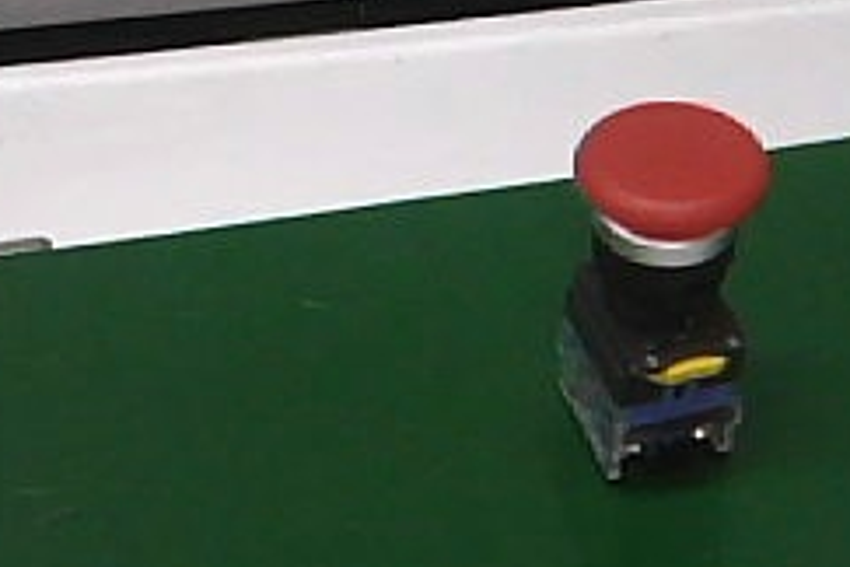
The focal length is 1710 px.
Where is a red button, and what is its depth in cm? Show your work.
Position in the image: (673, 169)
Opposite edges: (578, 171), (767, 171)
Size in the image = 767 - 578 = 189 px
True size ≈ 3.6 cm
Depth = focal length * true size / size in the image = 1710 * 3.6 / 189 = 32.6 cm
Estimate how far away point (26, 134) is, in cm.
57.7
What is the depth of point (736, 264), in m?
0.426
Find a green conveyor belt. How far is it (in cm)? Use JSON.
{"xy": [253, 467], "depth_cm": 38.2}
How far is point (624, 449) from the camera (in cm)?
36.7
